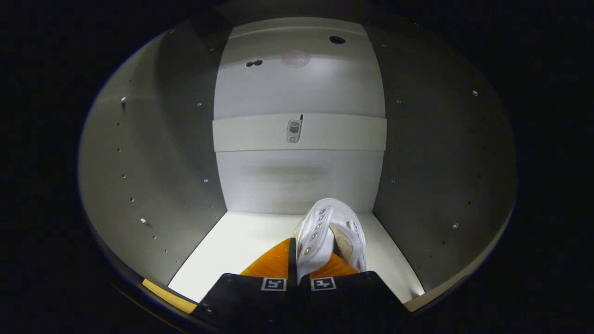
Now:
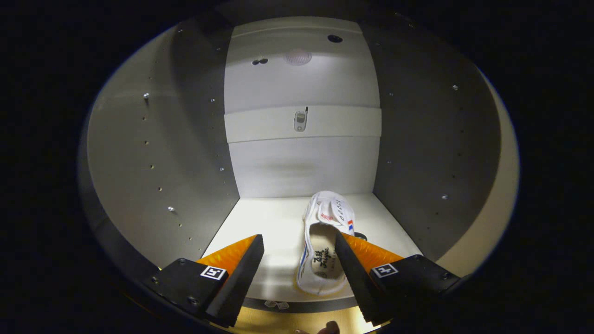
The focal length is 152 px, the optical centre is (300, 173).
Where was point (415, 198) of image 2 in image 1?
[419, 224]
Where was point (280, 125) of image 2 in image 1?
[271, 134]
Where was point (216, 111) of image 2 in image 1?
[203, 117]
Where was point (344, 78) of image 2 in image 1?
[345, 83]
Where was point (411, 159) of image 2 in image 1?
[419, 178]
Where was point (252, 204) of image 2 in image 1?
[239, 219]
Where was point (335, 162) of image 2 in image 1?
[331, 178]
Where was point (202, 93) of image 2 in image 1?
[189, 97]
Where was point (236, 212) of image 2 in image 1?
[221, 227]
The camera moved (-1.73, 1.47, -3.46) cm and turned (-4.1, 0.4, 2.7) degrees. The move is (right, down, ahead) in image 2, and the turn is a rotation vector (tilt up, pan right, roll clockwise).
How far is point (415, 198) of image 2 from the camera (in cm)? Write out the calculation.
Match in image 1: (419, 224)
Lens distortion: too large to triangulate
Depth by eye ≈ 19.3 cm
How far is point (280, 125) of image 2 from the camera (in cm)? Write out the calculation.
Match in image 1: (271, 134)
Lens distortion: too large to triangulate
Depth by eye ≈ 28.7 cm
